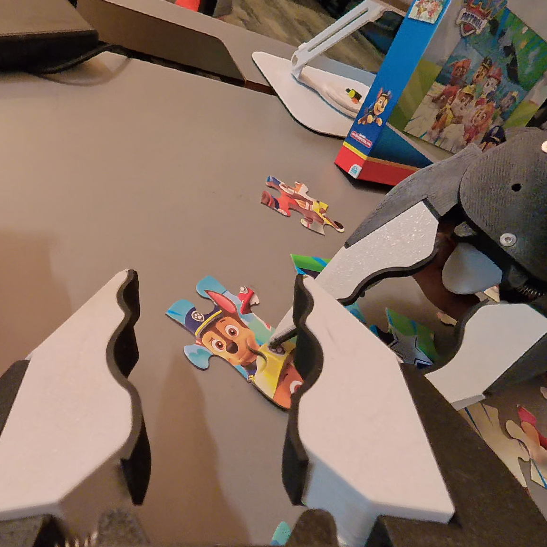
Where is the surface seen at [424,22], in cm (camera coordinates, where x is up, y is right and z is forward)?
(19.3, 11.4, 34.5)

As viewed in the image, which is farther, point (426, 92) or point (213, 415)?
point (426, 92)

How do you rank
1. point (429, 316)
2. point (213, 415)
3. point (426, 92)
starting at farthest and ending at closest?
point (426, 92) → point (429, 316) → point (213, 415)

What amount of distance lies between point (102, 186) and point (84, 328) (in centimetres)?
17.2

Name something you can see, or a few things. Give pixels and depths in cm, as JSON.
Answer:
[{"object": "grey worktop", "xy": [73, 175], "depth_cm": 23.3}, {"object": "upright puzzle box", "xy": [498, 47], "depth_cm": 37.5}]

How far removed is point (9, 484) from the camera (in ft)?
0.18

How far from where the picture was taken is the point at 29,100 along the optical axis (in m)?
0.26

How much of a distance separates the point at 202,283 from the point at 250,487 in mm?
115

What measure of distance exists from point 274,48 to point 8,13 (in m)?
0.38

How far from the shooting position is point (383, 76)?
37.4 centimetres

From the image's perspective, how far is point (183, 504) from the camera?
5.59 inches

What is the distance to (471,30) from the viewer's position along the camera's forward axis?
35.3 cm

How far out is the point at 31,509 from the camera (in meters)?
0.05

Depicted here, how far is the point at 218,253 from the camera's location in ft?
0.82

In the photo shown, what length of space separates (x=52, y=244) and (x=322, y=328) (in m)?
0.16

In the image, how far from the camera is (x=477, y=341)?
18.0 cm

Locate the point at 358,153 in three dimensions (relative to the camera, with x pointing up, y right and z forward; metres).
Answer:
(0.110, 0.077, 0.394)
